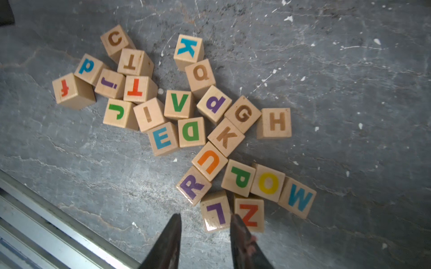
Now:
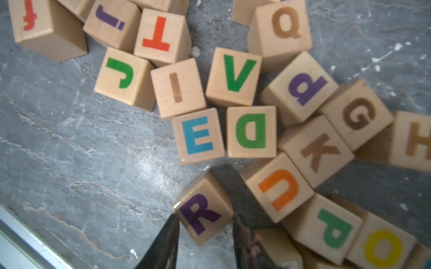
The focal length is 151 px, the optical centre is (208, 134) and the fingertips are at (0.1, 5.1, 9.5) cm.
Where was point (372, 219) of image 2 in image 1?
[260, 167]
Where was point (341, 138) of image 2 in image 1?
[236, 128]
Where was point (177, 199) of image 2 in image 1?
[159, 183]
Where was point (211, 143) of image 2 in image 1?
[169, 141]
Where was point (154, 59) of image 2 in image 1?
[134, 101]
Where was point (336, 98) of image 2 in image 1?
[231, 107]
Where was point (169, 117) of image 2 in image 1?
[145, 131]
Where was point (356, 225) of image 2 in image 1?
[252, 172]
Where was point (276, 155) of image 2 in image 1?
[205, 143]
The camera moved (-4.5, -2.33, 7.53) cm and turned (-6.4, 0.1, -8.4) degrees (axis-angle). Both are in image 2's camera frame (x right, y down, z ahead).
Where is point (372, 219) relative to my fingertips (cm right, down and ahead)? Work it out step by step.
In image 1: (260, 167)
Lens distortion: small
Without the rotation = (260, 167) rotated by (6.4, -0.1, 8.4) degrees = (255, 157)
Parallax in x = 255 − 372 = -117 px
Pixels from centre = 255 − 208 = 47 px
Depth = (focal length × move right − pixels from centre × move ahead) ÷ parallax = (151 × (-4.5) − 47 × 7.53) ÷ (-117) = (-679.5 − 353.91) ÷ (-117) = -1033.41 ÷ (-117) = 8.8 cm
Right of the camera ≈ 9.6 cm
Down from the camera ≈ 4.6 cm
Offset = (right, down, depth) − fingertips = (9.6, 4.6, 8.8) − (0.1, 5.1, 9.5) = (9.5, -0.5, -0.7) cm
Between the fingers? no
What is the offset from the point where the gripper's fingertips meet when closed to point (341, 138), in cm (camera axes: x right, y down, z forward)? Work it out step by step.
In image 1: (236, 128)
Lens distortion: small
Without the rotation = (236, 128) rotated by (6.4, -0.1, 8.4) degrees = (238, 115)
Parallax in x = 238 − 341 = -103 px
Pixels from centre = 238 − 208 = 30 px
Depth = (focal length × move right − pixels from centre × move ahead) ÷ parallax = (151 × (-4.5) − 30 × 7.53) ÷ (-103) = (-679.5 − 225.9) ÷ (-103) = -905.4 ÷ (-103) = 8.8 cm
Right of the camera = (x − centre x) × depth ÷ focal length = (341 − 208) × 8.8 ÷ 151 = 7.8 cm
Down from the camera = (y − centre y) × depth ÷ focal length = (138 − 134) × 8.8 ÷ 151 = 0.2 cm
Offset = (right, down, depth) − fingertips = (7.8, 0.2, 8.8) − (0.1, 5.1, 9.5) = (7.7, -4.9, -0.7) cm
Between the fingers? no
